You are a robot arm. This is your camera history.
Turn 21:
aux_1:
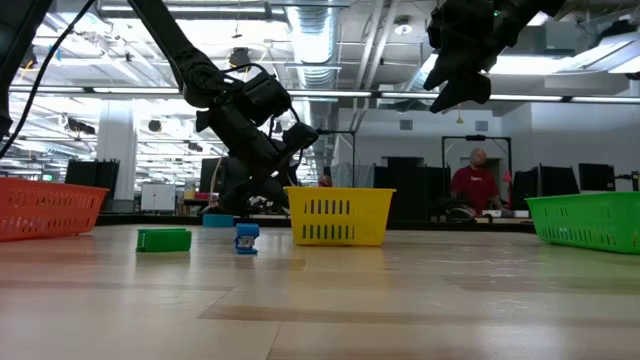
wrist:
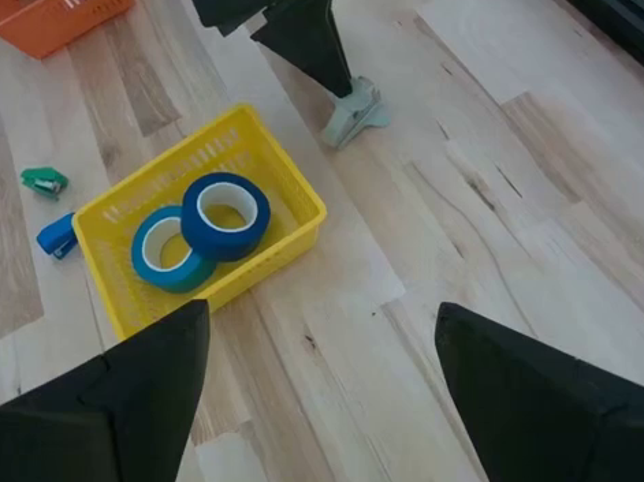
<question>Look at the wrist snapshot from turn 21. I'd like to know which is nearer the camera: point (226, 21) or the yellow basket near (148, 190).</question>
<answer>It's point (226, 21).</answer>
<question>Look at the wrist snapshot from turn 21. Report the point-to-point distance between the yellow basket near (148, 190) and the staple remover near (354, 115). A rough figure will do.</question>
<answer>About 16 cm apart.</answer>
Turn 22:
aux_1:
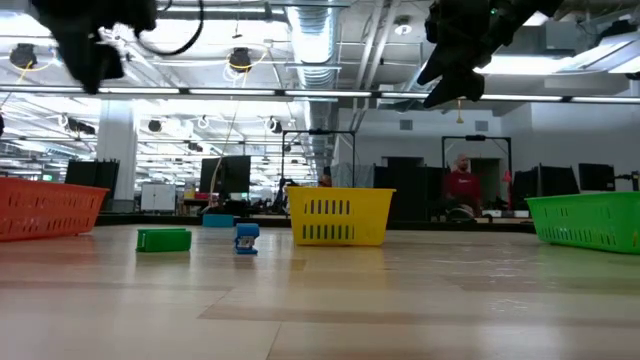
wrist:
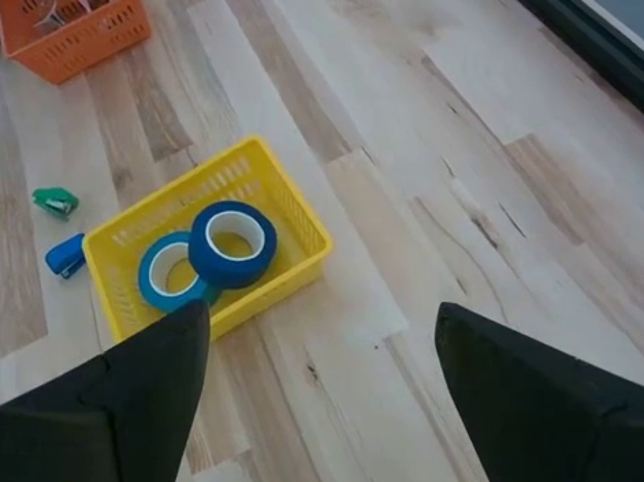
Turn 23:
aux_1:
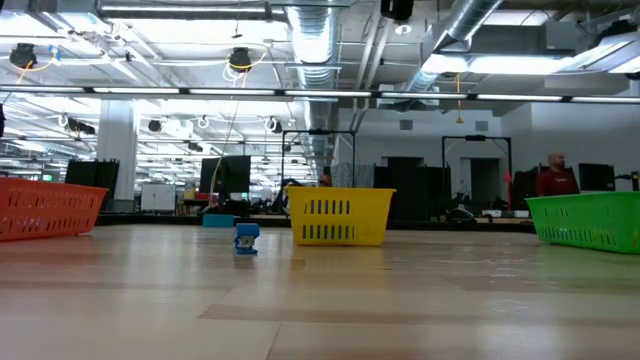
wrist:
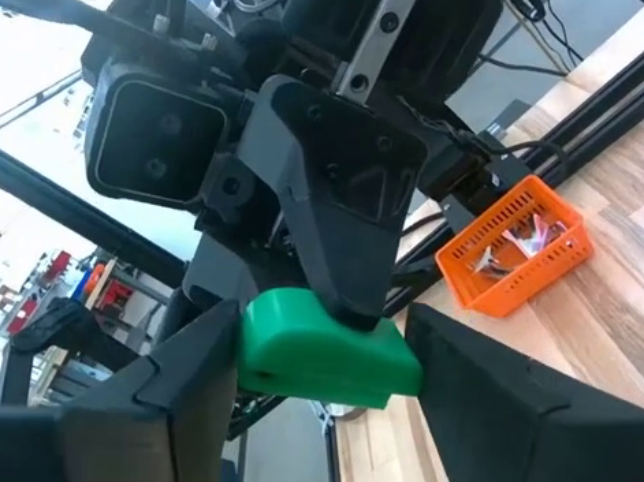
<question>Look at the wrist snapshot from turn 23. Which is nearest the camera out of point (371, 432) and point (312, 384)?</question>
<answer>Point (312, 384), by the look of it.</answer>
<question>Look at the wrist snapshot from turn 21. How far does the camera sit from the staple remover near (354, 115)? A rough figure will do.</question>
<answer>That's 33 cm.</answer>
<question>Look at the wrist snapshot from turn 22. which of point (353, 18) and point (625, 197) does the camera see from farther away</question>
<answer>Looks like point (353, 18).</answer>
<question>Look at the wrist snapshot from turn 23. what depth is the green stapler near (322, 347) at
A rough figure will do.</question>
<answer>The green stapler near (322, 347) sits about 9 cm away.</answer>
